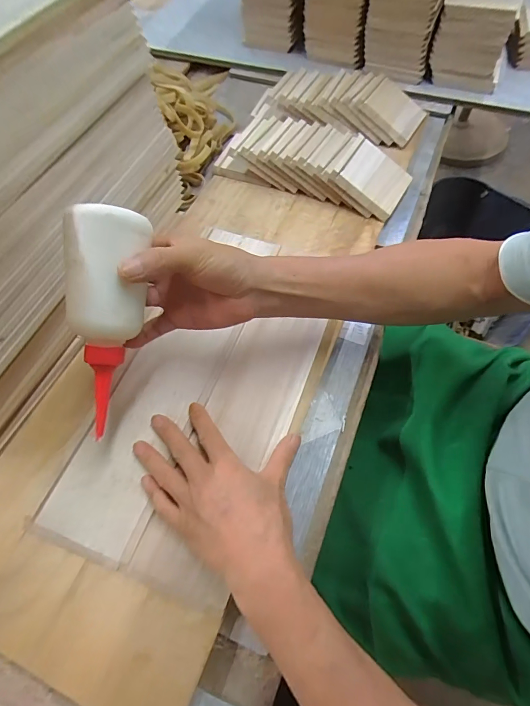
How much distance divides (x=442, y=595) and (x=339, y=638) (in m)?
0.151

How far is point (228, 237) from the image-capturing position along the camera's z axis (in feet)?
1.599

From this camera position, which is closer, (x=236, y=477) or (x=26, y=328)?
(x=236, y=477)

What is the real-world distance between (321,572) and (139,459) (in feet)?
0.757

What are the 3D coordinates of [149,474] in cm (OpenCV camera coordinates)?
(-10.4, 10.9, 33.1)

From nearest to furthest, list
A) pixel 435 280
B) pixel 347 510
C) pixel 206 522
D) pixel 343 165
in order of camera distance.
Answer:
pixel 206 522, pixel 435 280, pixel 347 510, pixel 343 165

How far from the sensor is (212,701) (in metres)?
0.274

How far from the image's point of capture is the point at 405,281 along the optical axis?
320 millimetres

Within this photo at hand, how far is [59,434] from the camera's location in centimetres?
35.9

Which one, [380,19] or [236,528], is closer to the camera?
[236,528]

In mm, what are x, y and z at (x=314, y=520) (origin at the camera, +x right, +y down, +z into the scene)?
(45, 154, 338)

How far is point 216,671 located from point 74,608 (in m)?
0.125

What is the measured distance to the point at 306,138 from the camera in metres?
0.514

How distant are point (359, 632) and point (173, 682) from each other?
18.5 cm

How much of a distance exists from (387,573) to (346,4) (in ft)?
2.686

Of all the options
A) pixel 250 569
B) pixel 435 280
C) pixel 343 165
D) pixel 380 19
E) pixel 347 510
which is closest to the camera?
pixel 250 569

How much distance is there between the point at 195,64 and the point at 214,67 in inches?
1.73

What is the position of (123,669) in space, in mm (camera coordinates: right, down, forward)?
(-107, 239, 279)

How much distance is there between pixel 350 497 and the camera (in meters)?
0.442

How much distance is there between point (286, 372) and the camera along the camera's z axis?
39.2 cm

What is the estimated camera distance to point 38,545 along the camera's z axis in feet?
1.056

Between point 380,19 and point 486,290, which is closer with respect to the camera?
point 486,290

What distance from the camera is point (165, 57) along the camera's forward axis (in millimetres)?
717
